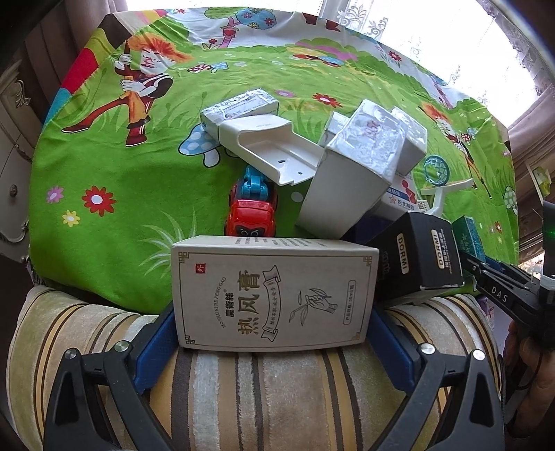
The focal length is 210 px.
<question>How far does the camera sit from point (418, 136) (cm)?</question>
<answer>13.1 centimeters</answer>
<question>How far does the camera sit from point (410, 87) (cm)?</question>
<answer>34.9 centimeters</answer>
<question>How far does the camera sit from the green cartoon cloth at pixel (121, 167) (cm)?</question>
<answer>16.1 centimeters</answer>
<question>How far does the camera sit from point (264, 147) (cm)?</question>
<answer>16.6 centimeters</answer>
